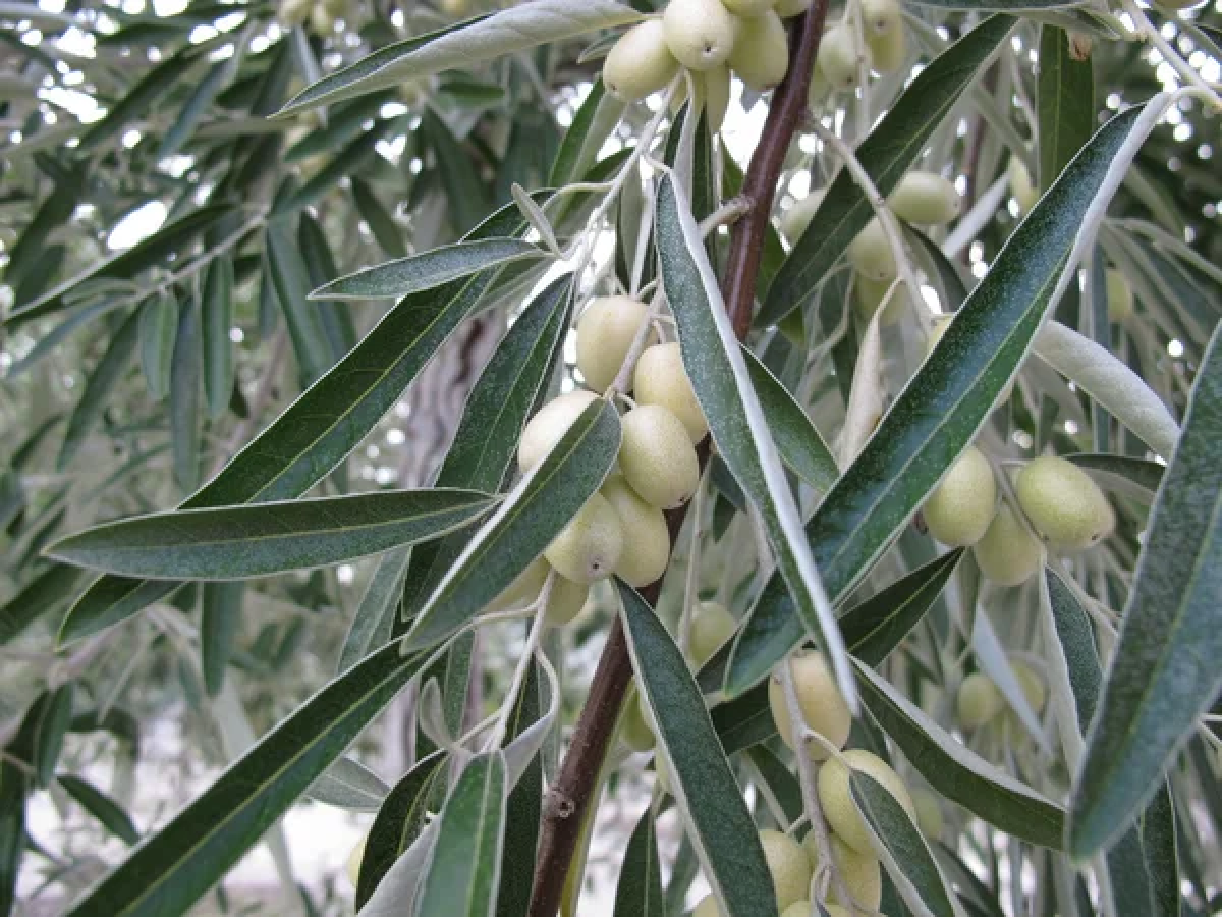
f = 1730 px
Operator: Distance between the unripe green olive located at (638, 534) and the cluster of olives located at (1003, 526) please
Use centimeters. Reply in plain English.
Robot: The cluster of olives located at (1003, 526) lies at a distance from the unripe green olive located at (638, 534) of about 5.0 centimeters.
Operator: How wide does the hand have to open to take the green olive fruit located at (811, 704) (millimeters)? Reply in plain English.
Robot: The green olive fruit located at (811, 704) has a width of 9 millimeters.
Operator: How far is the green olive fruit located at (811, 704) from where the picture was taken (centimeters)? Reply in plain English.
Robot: Looking through the camera, the green olive fruit located at (811, 704) is about 22.0 centimeters away.
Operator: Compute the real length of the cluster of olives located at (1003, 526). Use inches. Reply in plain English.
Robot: The physical length of the cluster of olives located at (1003, 526) comes to roughly 0.9 inches.
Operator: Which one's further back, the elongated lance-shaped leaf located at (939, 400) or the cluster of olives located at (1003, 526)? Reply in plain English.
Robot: Of the two, the elongated lance-shaped leaf located at (939, 400) and the cluster of olives located at (1003, 526), the farther is the cluster of olives.
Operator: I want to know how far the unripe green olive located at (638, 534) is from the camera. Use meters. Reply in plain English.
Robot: In this image, the depth of the unripe green olive located at (638, 534) is roughly 0.202 meters.
